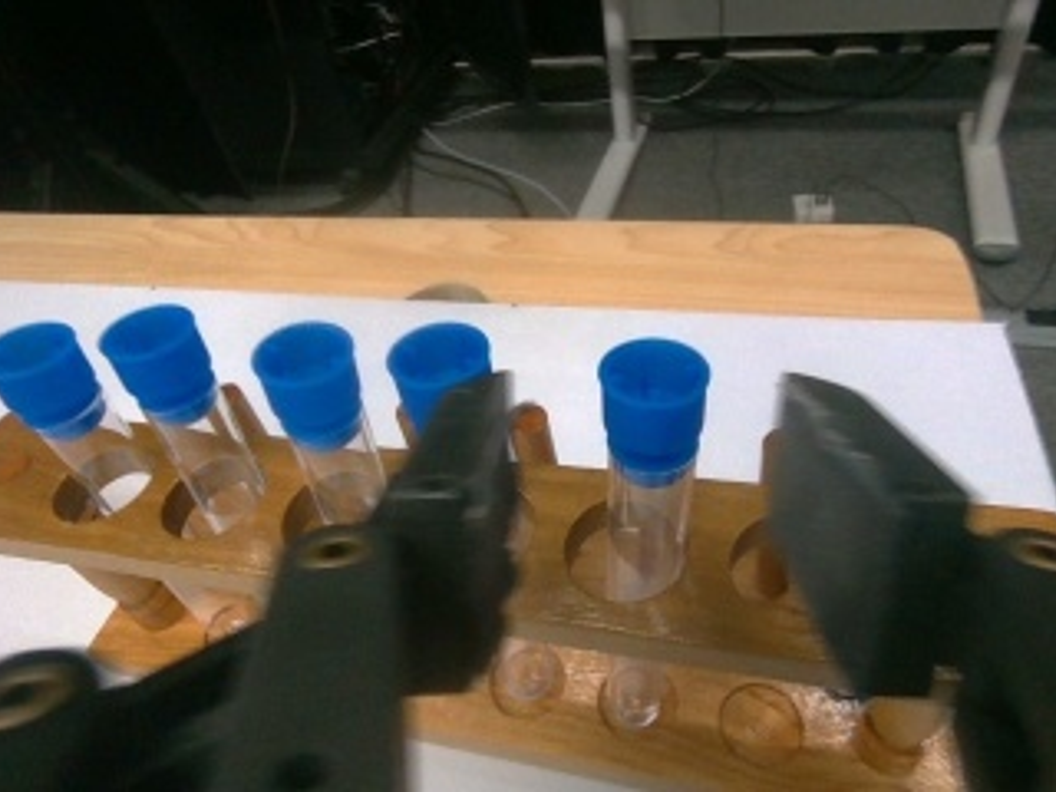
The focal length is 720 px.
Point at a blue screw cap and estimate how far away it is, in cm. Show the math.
Pixel: (305, 354)
Opposite edges: (297, 324), (318, 447)
Span in pixels = sqrt((318 - 297)^2 + (447 - 324)^2) = 125 px
Actual span ≈ 2.2 cm
Depth = focal length * actual span / span in pixels = 720 * 2.2 / 125 = 12.7 cm
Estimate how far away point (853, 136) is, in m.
1.626
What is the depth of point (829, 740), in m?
0.171
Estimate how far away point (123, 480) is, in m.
0.154
